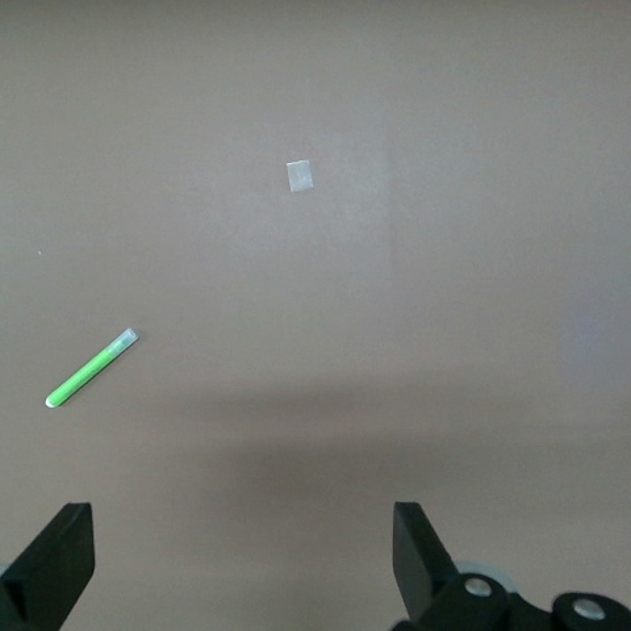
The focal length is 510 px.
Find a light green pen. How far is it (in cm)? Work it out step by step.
Position in the image: (128, 338)
Opposite edges: (47, 406), (133, 333)
Span in pixels = sqrt((133 - 47)^2 + (406 - 333)^2) = 113 px
Physical span: about 13.4 cm
Distance = focal length * physical span / span in pixels = 510 * 13.4 / 113 = 60.5 cm
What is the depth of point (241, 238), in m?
0.55
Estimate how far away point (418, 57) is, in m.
0.51
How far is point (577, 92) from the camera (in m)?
0.50
